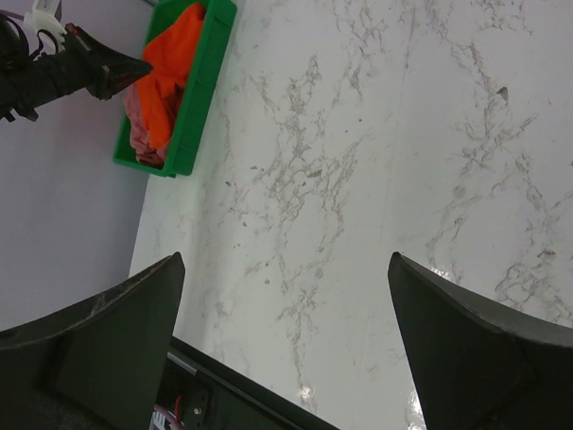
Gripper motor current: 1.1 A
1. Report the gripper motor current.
The gripper motor current is 1.1 A.
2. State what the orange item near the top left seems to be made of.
It seems to be made of fabric.
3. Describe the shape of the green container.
Rectangular, with an open top.
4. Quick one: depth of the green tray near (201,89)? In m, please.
Around 0.682 metres.
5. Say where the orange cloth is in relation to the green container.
The orange cloth is in the green container.
